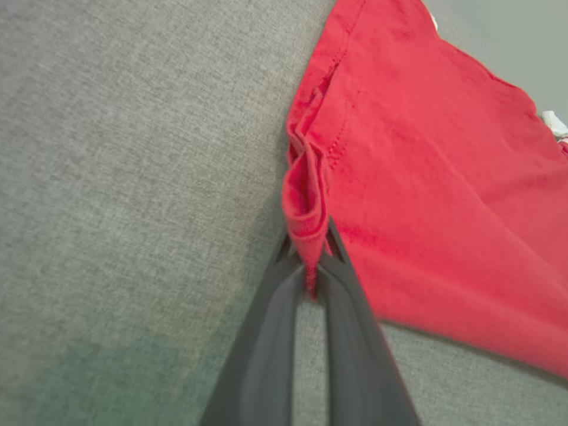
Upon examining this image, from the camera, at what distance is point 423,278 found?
0.432 ft

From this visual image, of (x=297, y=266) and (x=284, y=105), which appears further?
(x=284, y=105)

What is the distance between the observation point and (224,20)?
130 millimetres

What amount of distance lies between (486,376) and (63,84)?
0.232m

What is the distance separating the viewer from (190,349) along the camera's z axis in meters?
0.098

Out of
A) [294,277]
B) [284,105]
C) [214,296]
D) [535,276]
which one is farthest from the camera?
[535,276]

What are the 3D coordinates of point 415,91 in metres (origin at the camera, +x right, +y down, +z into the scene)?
(0.086, -0.079, 0.178)

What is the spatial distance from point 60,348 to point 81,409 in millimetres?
19

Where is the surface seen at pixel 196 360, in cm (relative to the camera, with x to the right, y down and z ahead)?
(-2.9, 4.9, 9.8)

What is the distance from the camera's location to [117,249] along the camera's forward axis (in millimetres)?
95

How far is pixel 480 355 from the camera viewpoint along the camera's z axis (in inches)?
5.83

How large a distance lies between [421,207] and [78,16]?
166 mm

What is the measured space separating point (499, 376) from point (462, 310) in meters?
0.054

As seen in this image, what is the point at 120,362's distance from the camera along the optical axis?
91 mm

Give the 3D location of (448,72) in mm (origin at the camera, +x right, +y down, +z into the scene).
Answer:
(124, -107, 203)

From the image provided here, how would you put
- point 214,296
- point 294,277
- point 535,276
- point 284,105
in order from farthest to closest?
point 535,276
point 284,105
point 214,296
point 294,277

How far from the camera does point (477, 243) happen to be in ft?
0.486

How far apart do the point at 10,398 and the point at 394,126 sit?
7.21 inches

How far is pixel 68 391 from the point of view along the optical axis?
0.085 metres

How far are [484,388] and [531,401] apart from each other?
0.155 ft

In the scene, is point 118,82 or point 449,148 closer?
point 118,82

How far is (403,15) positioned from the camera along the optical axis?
7.53 inches
